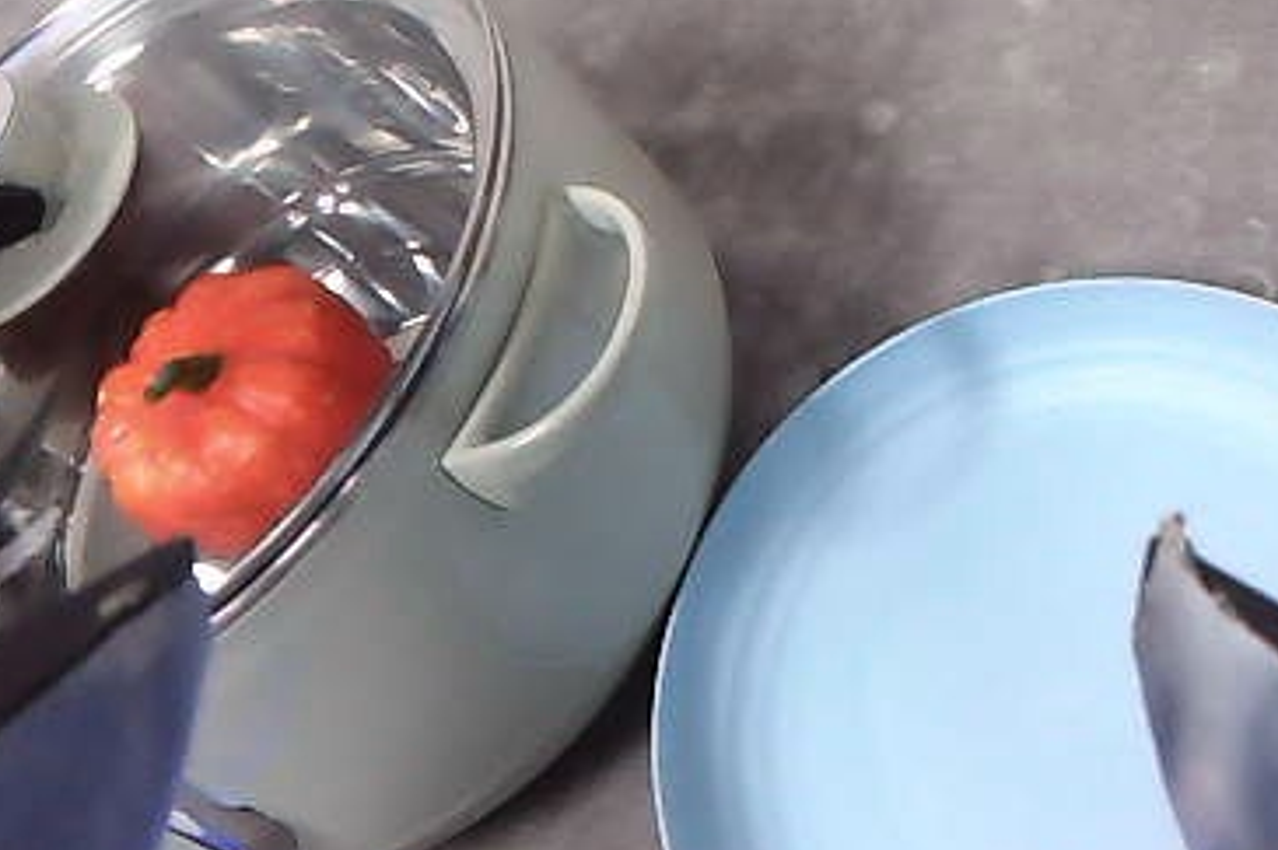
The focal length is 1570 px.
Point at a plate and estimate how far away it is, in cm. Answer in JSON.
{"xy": [1108, 627], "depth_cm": 37.2}
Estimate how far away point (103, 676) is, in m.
0.11
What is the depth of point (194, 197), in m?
0.49
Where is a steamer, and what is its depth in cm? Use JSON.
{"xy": [540, 557], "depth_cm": 36.3}
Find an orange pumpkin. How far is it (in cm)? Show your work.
Position in the image: (236, 411)
Edges: (128, 520), (327, 290)
Span in pixels = sqrt((327 - 128)^2 + (520 - 290)^2) = 304 px
Actual span: about 7.8 cm
Distance from the camera = focal length * actual span / span in pixels = 1570 * 7.8 / 304 = 40.3 cm
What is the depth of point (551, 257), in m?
0.36
